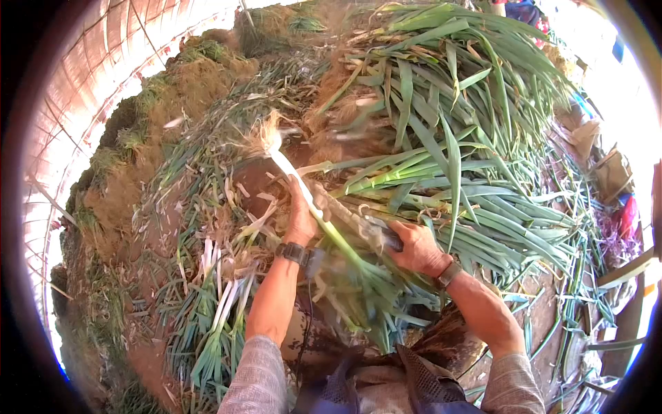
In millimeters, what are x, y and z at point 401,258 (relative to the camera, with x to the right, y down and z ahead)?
(112, 96, 410)

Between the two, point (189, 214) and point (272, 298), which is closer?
point (272, 298)

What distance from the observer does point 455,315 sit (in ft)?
1.251

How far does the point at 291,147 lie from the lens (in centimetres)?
127.5

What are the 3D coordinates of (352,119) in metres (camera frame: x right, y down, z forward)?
(0.022, -0.305, 0.667)

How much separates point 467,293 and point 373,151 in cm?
57.8

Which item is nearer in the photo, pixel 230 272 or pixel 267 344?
pixel 267 344

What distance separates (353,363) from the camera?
408 millimetres

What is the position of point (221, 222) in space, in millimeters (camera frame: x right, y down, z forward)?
(-692, 65, 1033)

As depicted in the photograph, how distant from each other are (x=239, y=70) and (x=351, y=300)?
2538 mm

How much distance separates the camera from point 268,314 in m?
0.343

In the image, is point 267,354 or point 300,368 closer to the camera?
point 267,354

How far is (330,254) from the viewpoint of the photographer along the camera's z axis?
91.1 cm

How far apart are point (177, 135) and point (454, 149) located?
7.238ft

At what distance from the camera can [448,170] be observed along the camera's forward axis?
483 mm

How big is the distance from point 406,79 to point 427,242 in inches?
16.88

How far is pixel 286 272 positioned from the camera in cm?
39.9

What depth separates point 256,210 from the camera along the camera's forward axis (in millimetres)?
1145

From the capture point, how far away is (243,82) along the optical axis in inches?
73.15

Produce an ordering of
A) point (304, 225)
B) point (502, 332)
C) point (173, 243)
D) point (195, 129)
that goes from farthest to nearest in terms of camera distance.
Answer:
point (195, 129), point (173, 243), point (304, 225), point (502, 332)

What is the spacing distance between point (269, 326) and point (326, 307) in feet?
1.778

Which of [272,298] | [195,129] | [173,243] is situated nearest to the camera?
[272,298]

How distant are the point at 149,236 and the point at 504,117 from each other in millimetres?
2262
